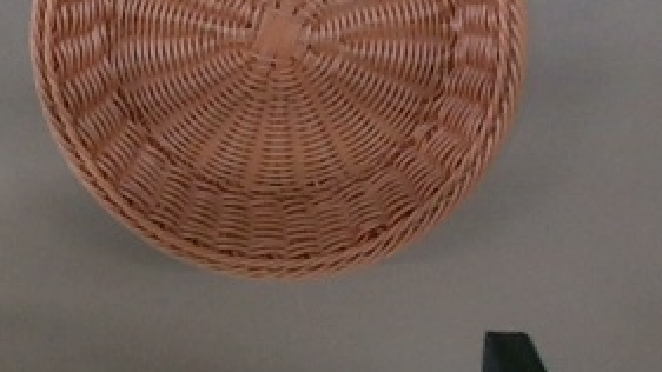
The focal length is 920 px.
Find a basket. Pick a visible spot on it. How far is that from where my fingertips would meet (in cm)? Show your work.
Where the fingertips would meet: pixel (221, 344), depth ≈ 16.3 cm
Basket: pixel (279, 27), depth ≈ 58.2 cm
Forward = object depth - fingertip depth = 58.2 - 16.3 = 41.9 cm
Right of the fingertips ≈ 0.6 cm
Down from the fingertips ≈ -6.8 cm
Distance = √(forward² + right² + down²) = √(41.9² + 0.6² + (-6.8)²) = 42.5 cm
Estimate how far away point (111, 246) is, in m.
0.625
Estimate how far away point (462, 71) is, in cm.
56.7
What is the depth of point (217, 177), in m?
0.598
